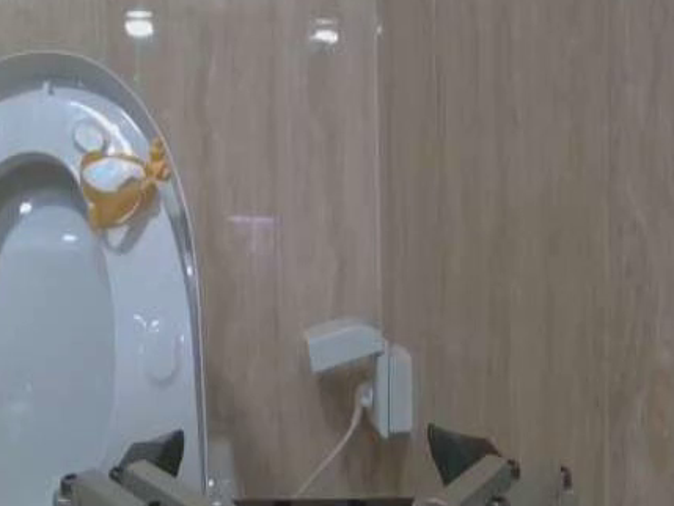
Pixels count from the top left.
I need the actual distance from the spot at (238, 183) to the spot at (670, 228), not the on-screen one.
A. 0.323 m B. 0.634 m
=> B
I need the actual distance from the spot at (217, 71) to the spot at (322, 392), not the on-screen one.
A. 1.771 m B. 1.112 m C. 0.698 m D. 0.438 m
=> D
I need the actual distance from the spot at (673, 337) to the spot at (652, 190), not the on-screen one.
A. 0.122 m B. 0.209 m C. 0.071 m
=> C
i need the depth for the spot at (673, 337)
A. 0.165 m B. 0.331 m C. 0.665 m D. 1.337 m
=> B
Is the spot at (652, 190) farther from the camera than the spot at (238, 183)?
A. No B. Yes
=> A
